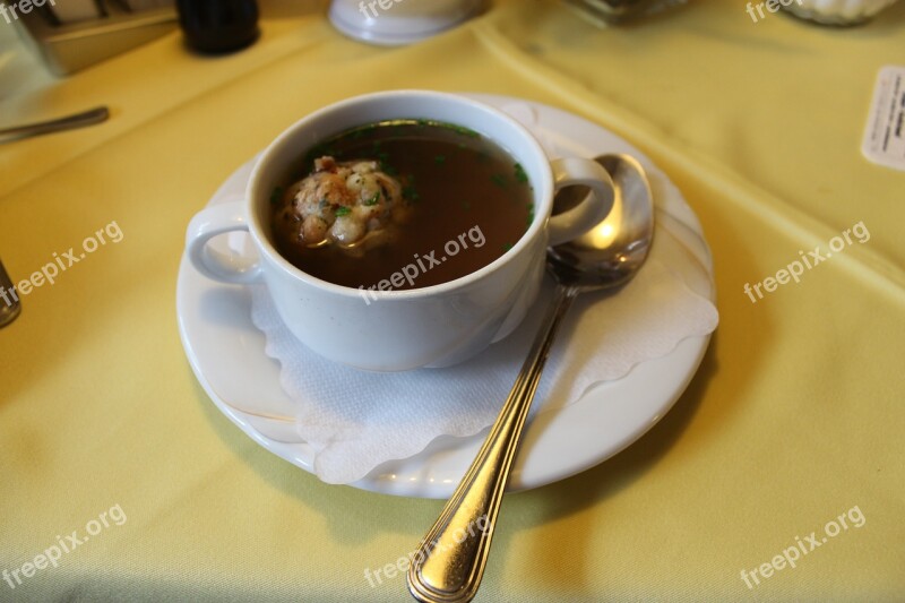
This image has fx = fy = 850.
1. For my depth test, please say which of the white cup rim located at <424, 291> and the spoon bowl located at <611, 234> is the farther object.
the spoon bowl
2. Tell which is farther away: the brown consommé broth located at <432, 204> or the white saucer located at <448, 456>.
the brown consommé broth
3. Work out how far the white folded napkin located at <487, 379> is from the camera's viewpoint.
28.5 cm
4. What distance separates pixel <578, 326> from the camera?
29.9 cm
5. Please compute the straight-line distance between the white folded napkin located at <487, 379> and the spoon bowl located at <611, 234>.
8.0 cm
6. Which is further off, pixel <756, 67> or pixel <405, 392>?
pixel <756, 67>
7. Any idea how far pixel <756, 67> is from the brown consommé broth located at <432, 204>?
22.2 cm
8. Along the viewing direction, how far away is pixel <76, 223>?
36.3 cm
